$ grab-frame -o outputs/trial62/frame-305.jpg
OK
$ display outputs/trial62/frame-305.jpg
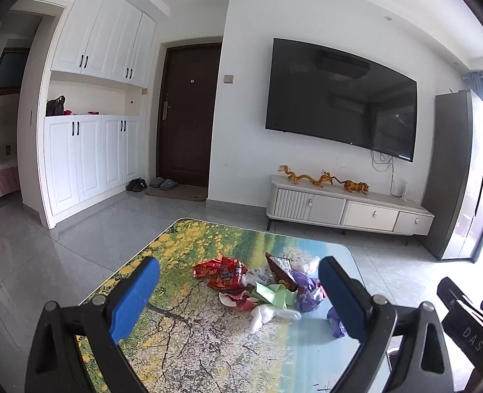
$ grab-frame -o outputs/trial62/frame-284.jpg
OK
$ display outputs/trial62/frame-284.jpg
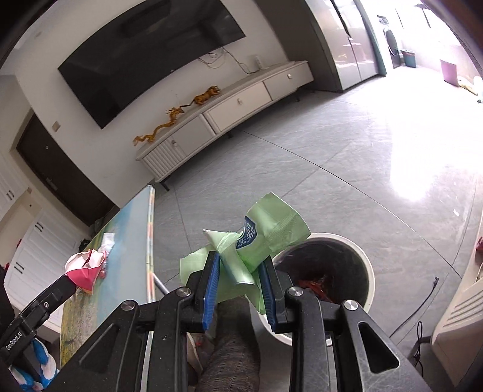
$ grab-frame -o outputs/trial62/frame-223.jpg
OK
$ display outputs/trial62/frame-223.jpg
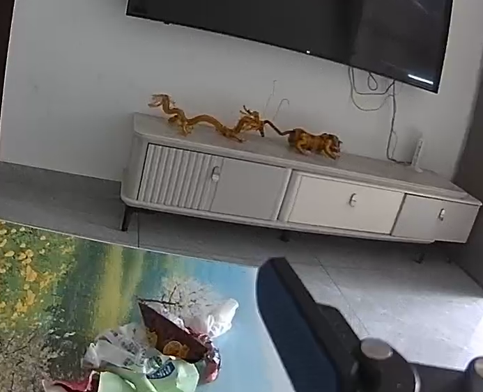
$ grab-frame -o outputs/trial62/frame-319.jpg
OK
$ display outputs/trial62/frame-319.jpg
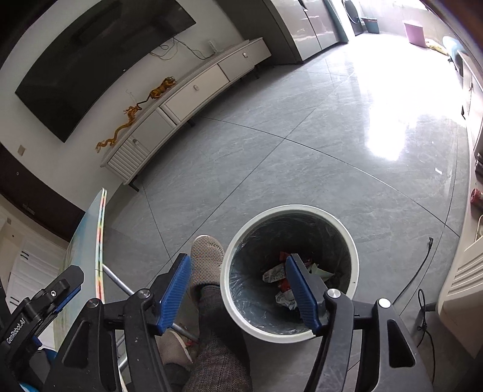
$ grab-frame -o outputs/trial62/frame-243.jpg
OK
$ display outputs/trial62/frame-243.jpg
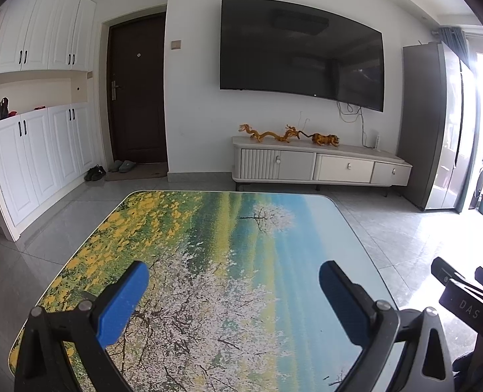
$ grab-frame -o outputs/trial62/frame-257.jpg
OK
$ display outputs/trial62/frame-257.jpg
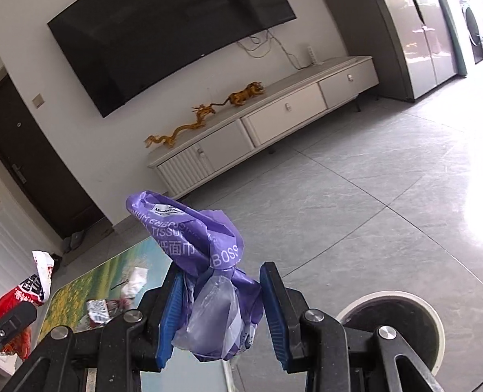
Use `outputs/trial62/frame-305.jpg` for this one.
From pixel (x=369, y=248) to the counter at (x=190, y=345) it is 1.73 m.
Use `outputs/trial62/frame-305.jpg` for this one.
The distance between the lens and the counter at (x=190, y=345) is 0.24 m.
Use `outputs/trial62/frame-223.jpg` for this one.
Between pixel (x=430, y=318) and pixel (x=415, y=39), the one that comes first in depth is pixel (x=430, y=318).
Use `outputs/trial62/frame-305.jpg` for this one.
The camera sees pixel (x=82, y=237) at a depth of 1.19 m.
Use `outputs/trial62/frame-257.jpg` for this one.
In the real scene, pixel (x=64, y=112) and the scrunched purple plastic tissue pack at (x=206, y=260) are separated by 1.90 m, point to point.
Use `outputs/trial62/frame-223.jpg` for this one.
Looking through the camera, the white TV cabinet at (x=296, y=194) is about 1.78 m away.
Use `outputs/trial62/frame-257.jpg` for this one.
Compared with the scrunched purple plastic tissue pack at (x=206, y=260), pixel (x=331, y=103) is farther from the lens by 1.53 m.
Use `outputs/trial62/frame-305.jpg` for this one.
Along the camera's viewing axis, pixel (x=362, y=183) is 1.59 m out.
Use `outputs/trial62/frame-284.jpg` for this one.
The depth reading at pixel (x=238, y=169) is 1.22 m.
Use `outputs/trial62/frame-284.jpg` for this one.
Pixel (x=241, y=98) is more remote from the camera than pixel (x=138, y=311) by 1.28 m.
